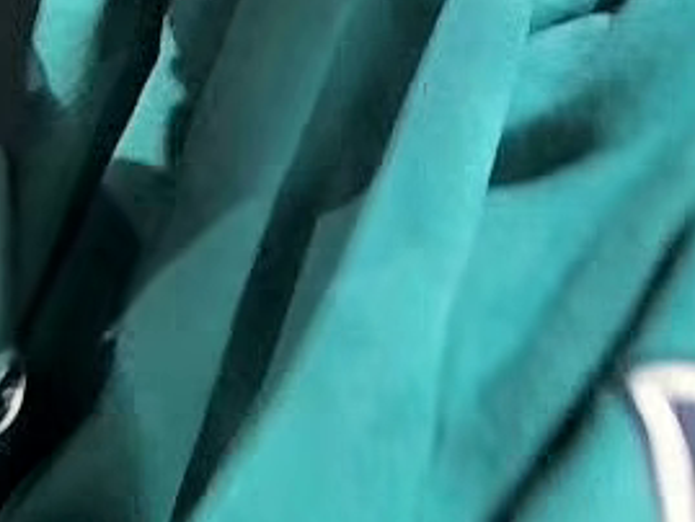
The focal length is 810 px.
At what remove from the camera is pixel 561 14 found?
9.3cm

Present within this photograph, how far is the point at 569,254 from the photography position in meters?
0.075

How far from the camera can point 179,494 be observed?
78 millimetres

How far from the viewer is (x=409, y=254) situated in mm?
75

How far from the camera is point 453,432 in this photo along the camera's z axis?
0.245 ft

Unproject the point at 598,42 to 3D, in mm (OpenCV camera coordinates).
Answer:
(25, -22, 82)

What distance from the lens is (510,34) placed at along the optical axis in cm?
8.0

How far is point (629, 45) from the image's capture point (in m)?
0.079

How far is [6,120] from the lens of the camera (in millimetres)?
71

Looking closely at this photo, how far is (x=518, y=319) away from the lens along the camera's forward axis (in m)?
0.075
